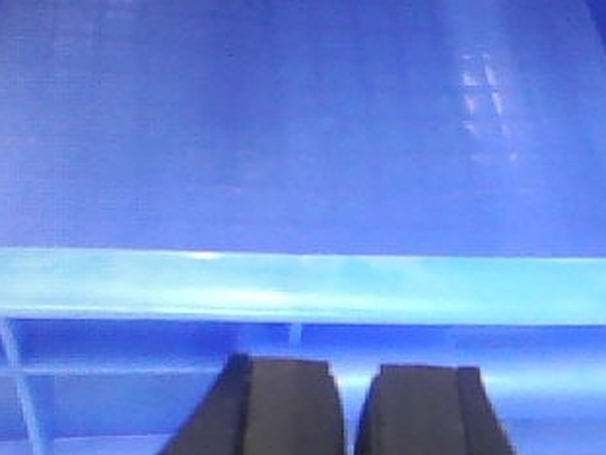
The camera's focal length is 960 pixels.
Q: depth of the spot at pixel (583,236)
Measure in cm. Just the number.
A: 41.1
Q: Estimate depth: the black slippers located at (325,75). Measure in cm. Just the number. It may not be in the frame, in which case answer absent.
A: absent
